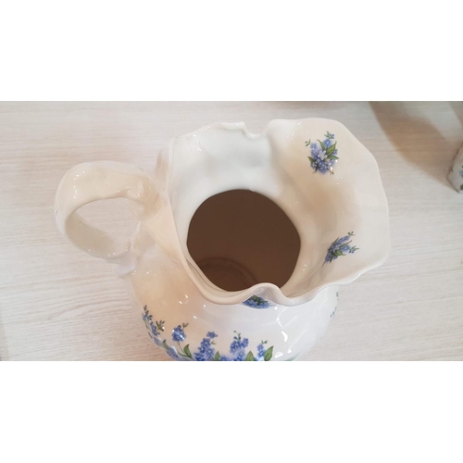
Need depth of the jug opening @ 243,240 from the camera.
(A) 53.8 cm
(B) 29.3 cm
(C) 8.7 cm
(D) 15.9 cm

A

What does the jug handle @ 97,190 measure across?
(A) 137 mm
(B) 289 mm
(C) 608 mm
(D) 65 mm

D

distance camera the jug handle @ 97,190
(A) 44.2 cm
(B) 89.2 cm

A

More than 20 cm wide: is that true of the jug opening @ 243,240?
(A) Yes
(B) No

B

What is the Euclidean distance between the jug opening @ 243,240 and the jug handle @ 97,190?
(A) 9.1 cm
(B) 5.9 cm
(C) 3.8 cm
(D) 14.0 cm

D

